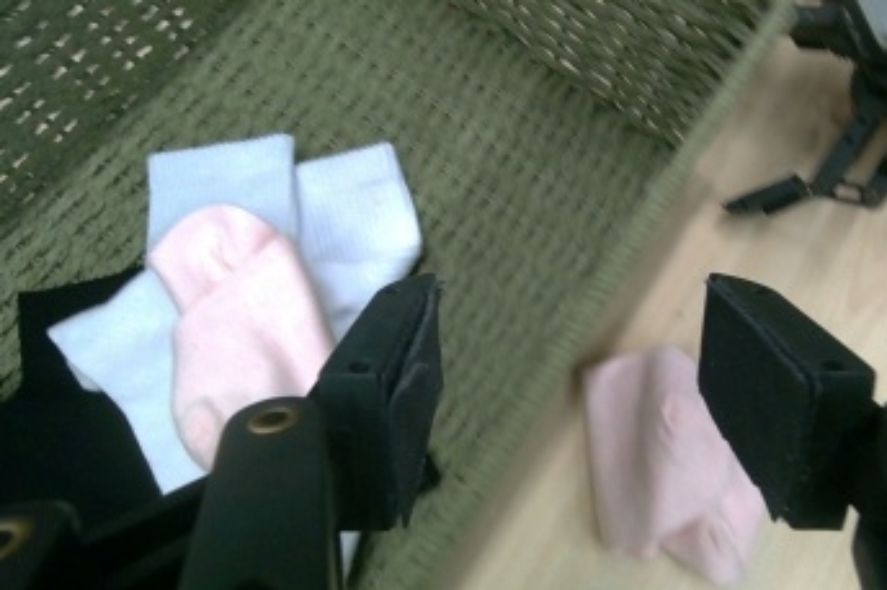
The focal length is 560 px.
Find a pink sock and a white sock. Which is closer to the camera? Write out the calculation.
Pink sock: at (251, 336), depth ≈ 21.2 cm
White sock: at (359, 243), depth ≈ 26.8 cm
Depths: 21.2 < 26.8
Closer: pink sock
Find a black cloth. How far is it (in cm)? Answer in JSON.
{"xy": [58, 452], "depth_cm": 22.2}
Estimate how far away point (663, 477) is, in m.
0.268
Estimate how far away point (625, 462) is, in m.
0.268
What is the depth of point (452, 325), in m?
0.271
